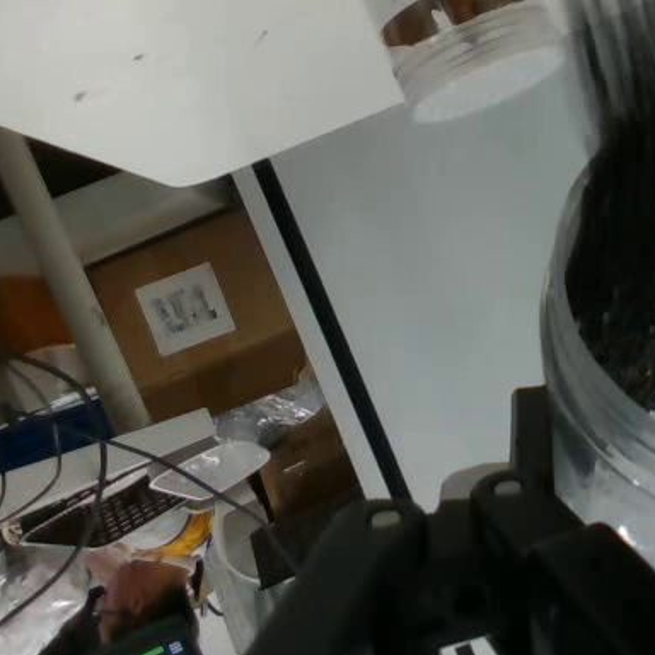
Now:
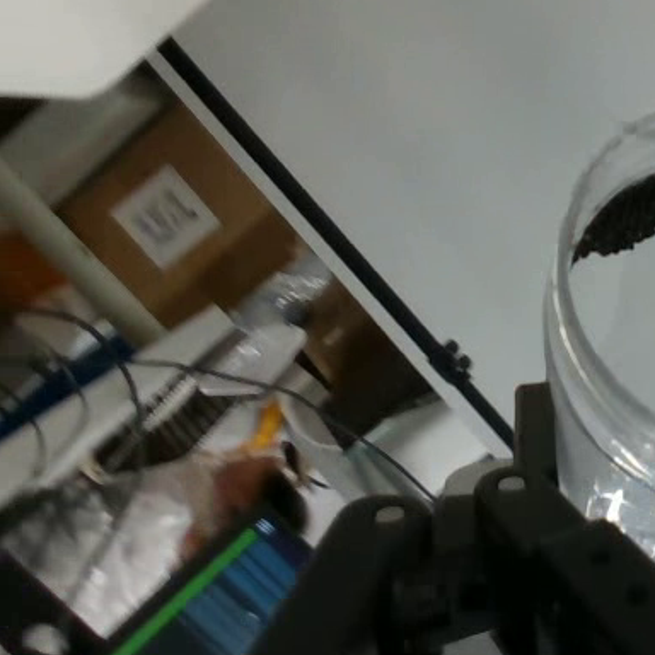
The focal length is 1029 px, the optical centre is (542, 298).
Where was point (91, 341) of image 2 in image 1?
[70, 406]
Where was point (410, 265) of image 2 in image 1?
[406, 427]
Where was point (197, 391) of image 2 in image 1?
[142, 481]
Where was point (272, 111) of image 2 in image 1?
[327, 245]
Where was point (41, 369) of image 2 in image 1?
[12, 420]
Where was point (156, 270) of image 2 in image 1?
[157, 355]
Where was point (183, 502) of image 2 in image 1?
[80, 588]
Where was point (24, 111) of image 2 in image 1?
[100, 178]
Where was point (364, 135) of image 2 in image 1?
[405, 293]
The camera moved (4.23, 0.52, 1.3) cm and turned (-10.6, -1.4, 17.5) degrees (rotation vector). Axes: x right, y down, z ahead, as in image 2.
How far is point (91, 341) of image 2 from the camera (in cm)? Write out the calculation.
Same point in image 1: (70, 406)
Lens distortion: small
Without the rotation = (70, 406) rotated by (10.6, 1.4, -17.5) degrees = (131, 348)
Disparity in x = 131 - 91 = 40 px
Pixels from centre = 131 - 542 = -411 px
Depth = (focal length · move right - pixels from centre · move ahead) / disparity = (1029 · 4.23 - (-411) · 1.3) / 40 = (4352.67 - (-534.3)) / 40 = 4886.97 / 40 = 122.2 cm
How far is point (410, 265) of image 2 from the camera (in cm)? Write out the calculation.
Same point in image 1: (406, 427)
Lens distortion: small
Without the rotation = (406, 427) rotated by (10.6, 1.4, -17.5) degrees = (448, 269)
Disparity in x = 448 - 410 = 38 px
Pixels from centre = 448 - 542 = -94 px
Depth = (focal length · move right - pixels from centre · move ahead) / disparity = (1029 · 4.23 - (-94) · 1.3) / 38 = (4352.67 - (-122.2)) / 38 = 4474.87 / 38 = 117.8 cm
